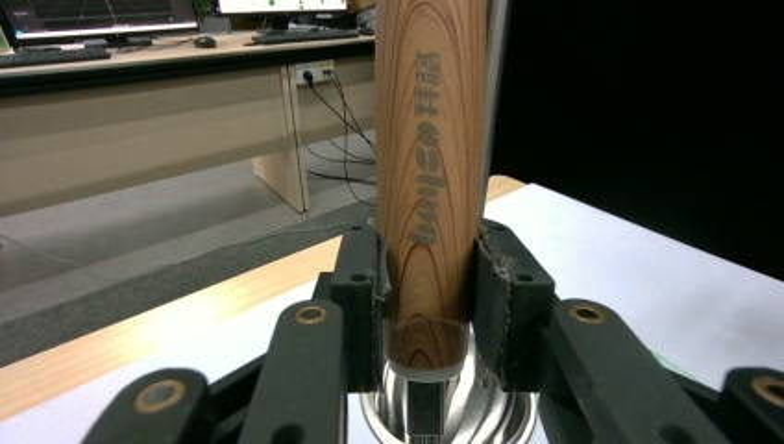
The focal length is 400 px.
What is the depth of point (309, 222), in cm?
178.4
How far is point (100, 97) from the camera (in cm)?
121.9
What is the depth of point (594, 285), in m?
0.45
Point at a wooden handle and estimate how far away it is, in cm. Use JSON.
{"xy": [431, 32], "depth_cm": 8.2}
